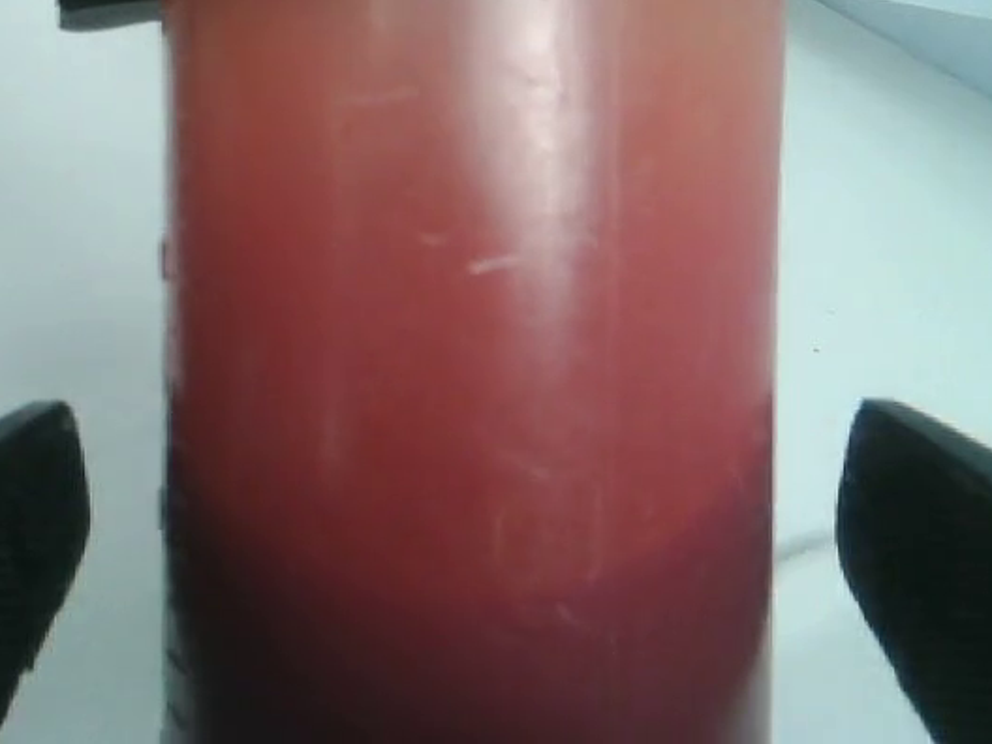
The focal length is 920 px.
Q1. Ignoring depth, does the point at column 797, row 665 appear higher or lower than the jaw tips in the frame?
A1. lower

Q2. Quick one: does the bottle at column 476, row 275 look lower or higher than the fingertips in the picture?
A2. higher

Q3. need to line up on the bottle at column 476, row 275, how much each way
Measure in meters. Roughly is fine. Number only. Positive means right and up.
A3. (0.00, 0.04)

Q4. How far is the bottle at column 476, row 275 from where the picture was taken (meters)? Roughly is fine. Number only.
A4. 0.08

